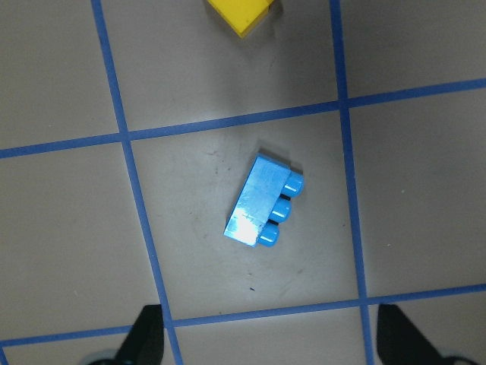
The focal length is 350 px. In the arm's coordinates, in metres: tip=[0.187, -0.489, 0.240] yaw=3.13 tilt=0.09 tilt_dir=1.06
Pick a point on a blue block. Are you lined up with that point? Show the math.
Blue block: pixel (270, 179)
Where the gripper would land: (266, 200)
Gap right in the picture ≈ 0.004 m
Gap up in the picture ≈ 0.023 m
Picture right, in the arm's axes = (cos(yaw), sin(yaw)) = (cos(3.13), sin(3.13)) = (-1.000, 0.012)
Picture up, in the arm's axes = (-sin(yaw), cos(yaw)) = (-0.012, -1.000)
Move = gap right × picture right + gap up × picture up = 0.004 × (-1.000, 0.012) + 0.023 × (-0.012, -1.000) = (-0.004, -0.023) m
Target = tip + move = (0.187, -0.489) + (-0.004, -0.023) = (0.183, -0.512) m
Distance to move = √((-0.004)² + (-0.023)²) = 0.023 m
Lined up (within 0.02 m)? 0.023 ≥ 0.02, so no
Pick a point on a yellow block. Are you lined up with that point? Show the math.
Yellow block: pixel (241, 14)
Where the gripper would land: (266, 200)
Gap right in the picture ≈ -0.022 m
Gap up in the picture ≈ 0.179 m
Picture right, in the arm's axes = (cos(yaw), sin(yaw)) = (cos(3.13), sin(3.13)) = (-1.000, 0.012)
Picture up, in the arm's axes = (-sin(yaw), cos(yaw)) = (-0.012, -1.000)
Move = gap right × picture right + gap up × picture up = -0.022 × (-1.000, 0.012) + 0.179 × (-0.012, -1.000) = (0.020, -0.179) m
Target = tip + move = (0.187, -0.489) + (0.020, -0.179) = (0.207, -0.668) m
Distance to move = √(0.020² + (-0.179)²) = 0.180 m
Lined up (within 0.02 m)? 0.180 ≥ 0.02, so no
